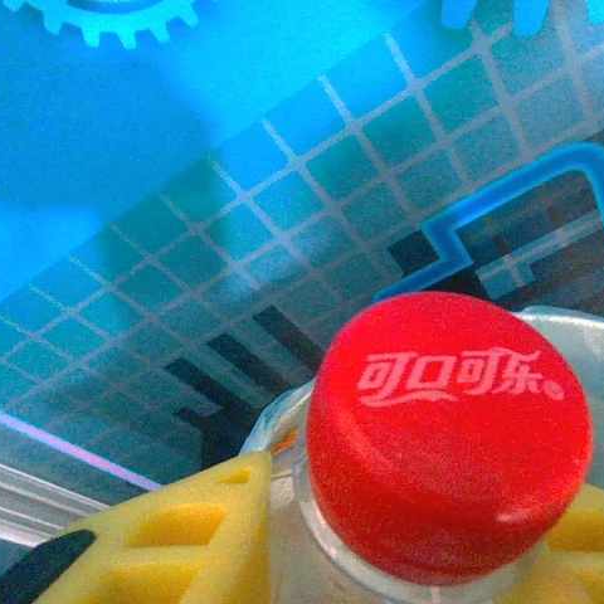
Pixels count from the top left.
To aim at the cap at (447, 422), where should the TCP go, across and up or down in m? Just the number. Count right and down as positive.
(+0.008, -0.037)
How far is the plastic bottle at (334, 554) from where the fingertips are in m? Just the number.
0.032
